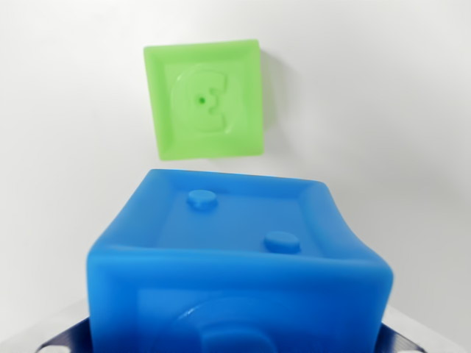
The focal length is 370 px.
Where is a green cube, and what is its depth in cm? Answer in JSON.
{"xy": [204, 86], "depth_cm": 18.6}
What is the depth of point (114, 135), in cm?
23.9
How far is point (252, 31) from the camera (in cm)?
22.0
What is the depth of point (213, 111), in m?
0.189
